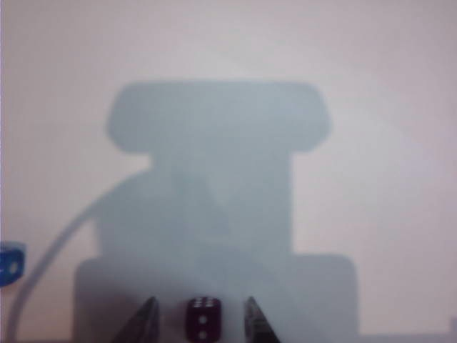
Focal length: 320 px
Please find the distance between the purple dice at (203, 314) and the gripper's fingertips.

1.6 centimeters

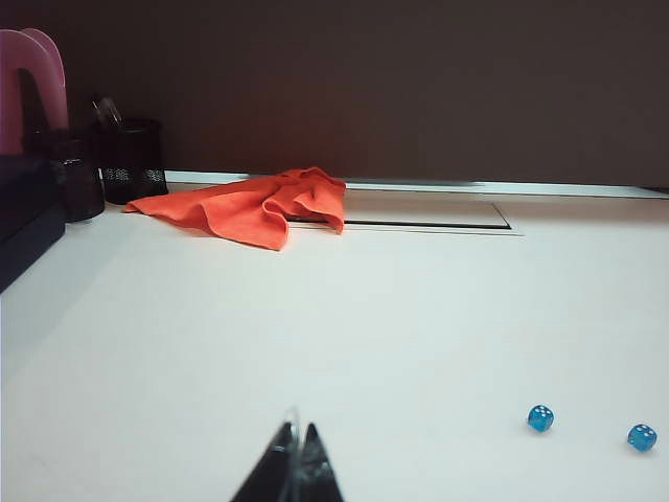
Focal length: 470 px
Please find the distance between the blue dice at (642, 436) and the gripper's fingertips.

29.1 centimeters

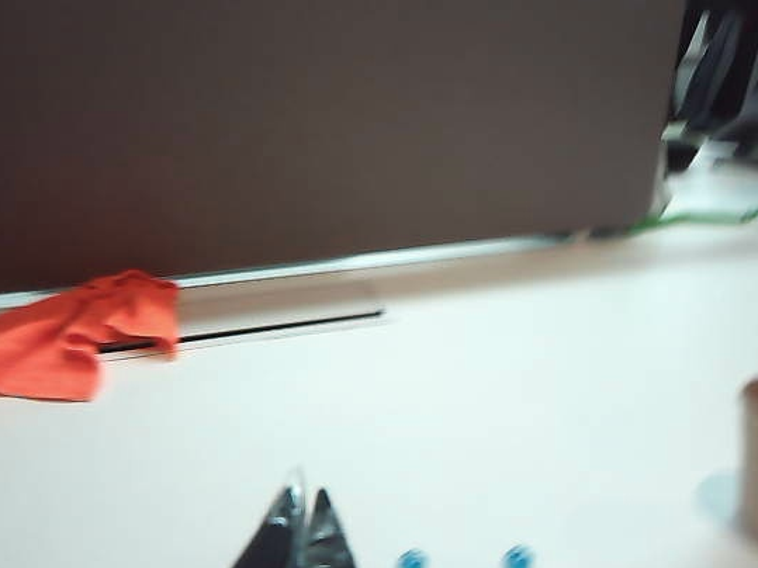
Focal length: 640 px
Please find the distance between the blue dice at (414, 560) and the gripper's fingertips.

30.6 centimeters

